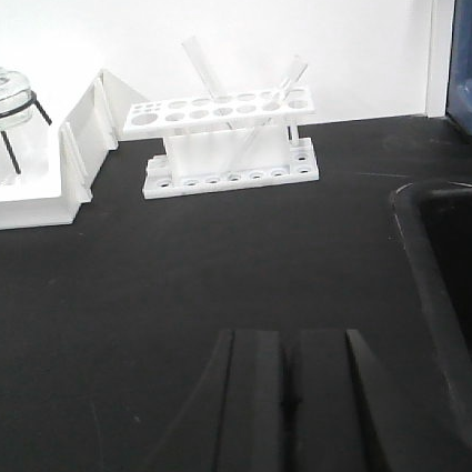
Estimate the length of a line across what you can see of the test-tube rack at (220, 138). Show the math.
True size ≈ 11.0 cm
Edges: (216, 97), (225, 189)
Size in the image = √((225 - 216)² + (189 - 97)²) = 92 px
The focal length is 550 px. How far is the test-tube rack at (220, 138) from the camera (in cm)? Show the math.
Distance = focal length × true size / size in the image = 550 × 11.0 / 92 = 65.8 cm
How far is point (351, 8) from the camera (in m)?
0.711
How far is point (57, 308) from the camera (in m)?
0.537
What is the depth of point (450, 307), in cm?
48.6
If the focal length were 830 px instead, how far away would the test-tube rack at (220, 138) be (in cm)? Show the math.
Distance = focal length × true size / size in the image = 830 × 11.0 / 92 = 99.2 cm
